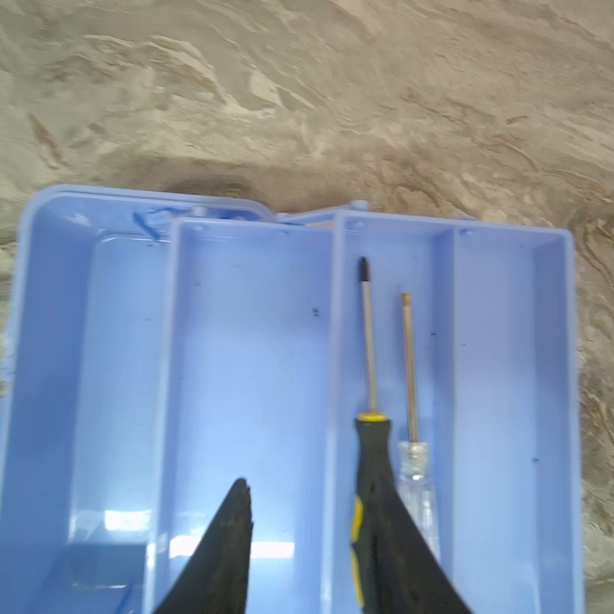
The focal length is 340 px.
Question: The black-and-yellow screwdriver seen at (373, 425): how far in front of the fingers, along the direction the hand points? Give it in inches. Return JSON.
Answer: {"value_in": 2.3}

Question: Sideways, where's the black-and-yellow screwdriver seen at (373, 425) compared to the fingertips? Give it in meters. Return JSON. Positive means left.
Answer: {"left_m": -0.035}

